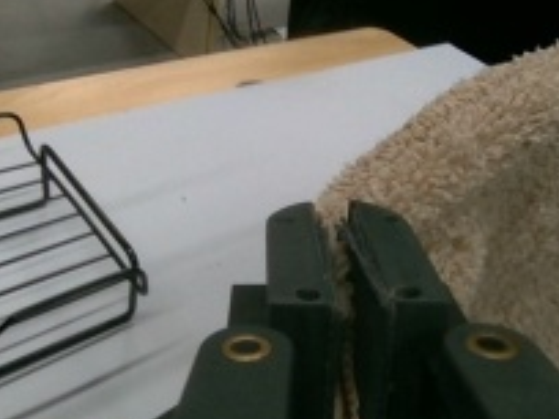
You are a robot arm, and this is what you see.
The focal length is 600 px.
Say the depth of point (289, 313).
3.1 inches
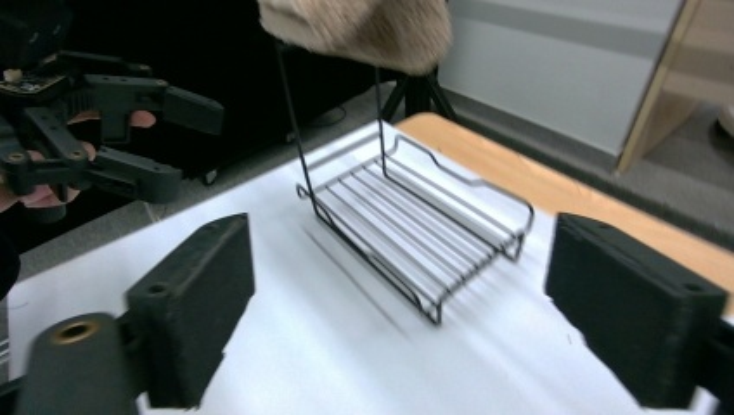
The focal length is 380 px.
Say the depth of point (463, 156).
20.9 inches
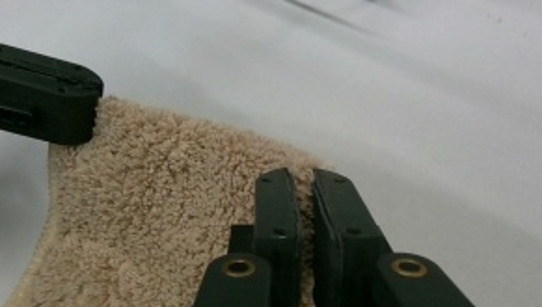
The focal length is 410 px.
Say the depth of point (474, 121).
6.8 inches
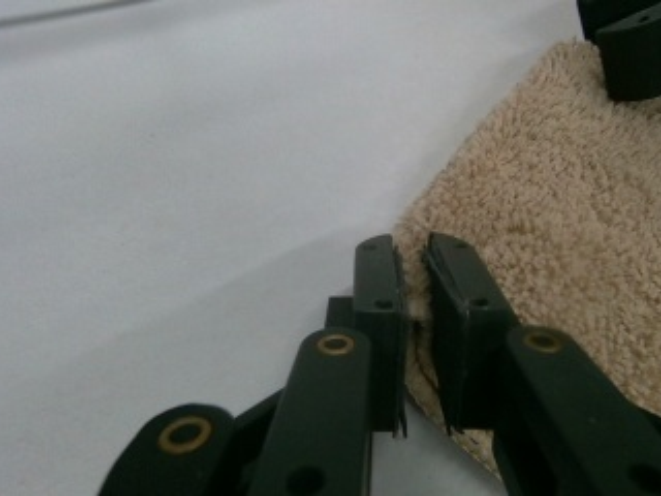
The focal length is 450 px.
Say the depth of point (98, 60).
5.3 inches
